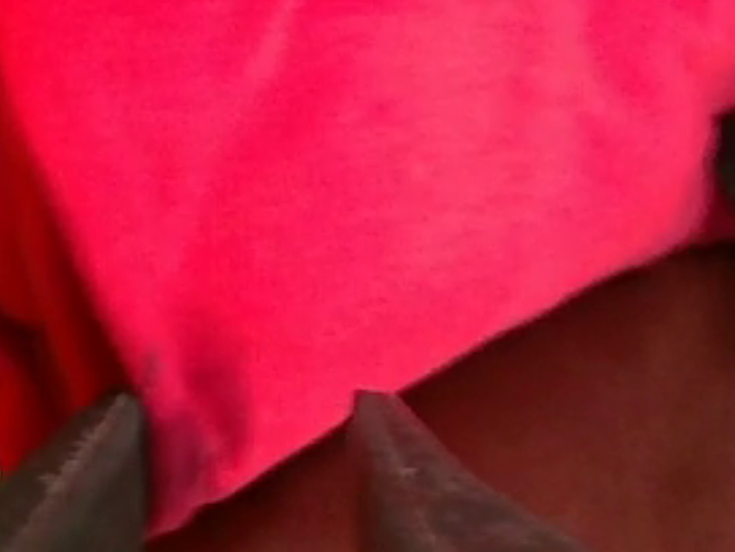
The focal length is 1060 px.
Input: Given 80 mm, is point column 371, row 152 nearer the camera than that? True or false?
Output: False
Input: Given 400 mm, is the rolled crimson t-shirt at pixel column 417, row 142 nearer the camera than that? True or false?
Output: True
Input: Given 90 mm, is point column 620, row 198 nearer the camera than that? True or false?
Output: False
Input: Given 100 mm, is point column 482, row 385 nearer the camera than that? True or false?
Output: False
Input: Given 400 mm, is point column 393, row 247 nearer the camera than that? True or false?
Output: True
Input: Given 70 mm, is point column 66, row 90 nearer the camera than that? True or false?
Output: False
